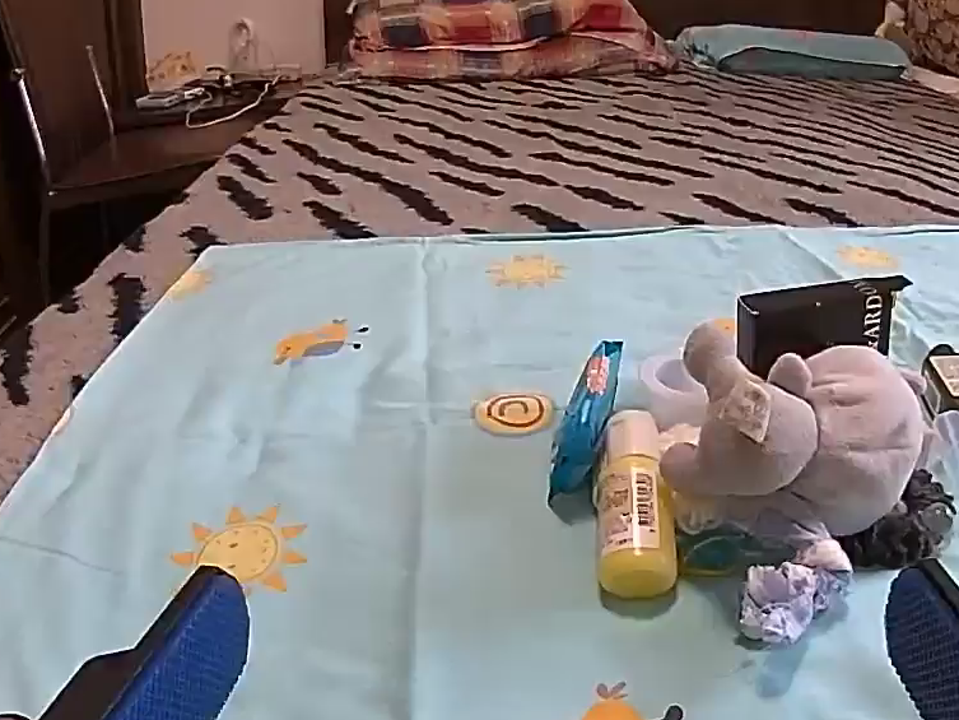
Q: Does the blue wipes pack appear to the left or to the right of the black box seen at (x=822, y=320) in the frame?
A: Left.
Q: To get to the yellow bottle, must the dark scrunchie move right or left in the picture?
A: Left.
Q: Relative to the grey plush elephant, is the yellow bottle on the left or the right in the image?
A: Left.
